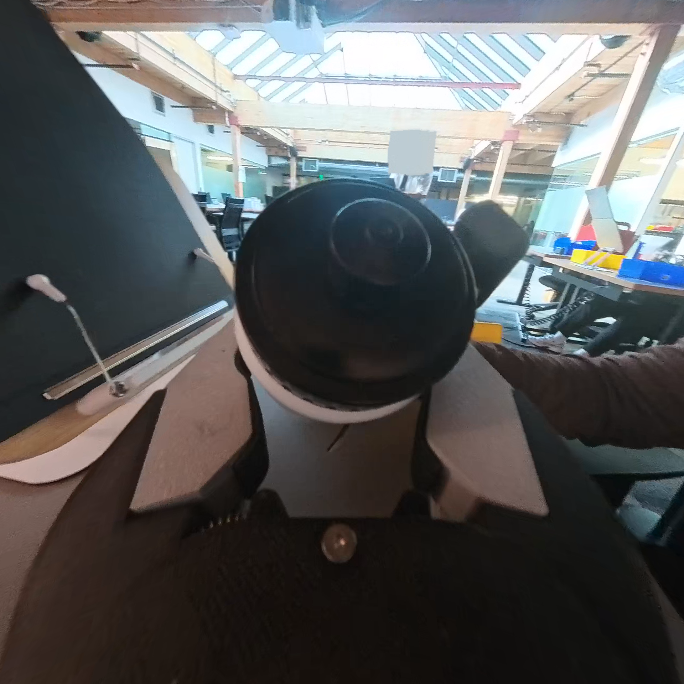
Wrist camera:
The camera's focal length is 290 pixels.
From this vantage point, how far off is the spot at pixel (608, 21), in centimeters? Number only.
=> 288.8
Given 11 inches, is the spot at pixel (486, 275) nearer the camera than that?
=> yes
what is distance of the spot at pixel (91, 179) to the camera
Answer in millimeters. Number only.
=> 266
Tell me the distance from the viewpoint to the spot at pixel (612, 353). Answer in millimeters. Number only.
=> 2293
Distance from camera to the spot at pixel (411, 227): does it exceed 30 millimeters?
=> yes
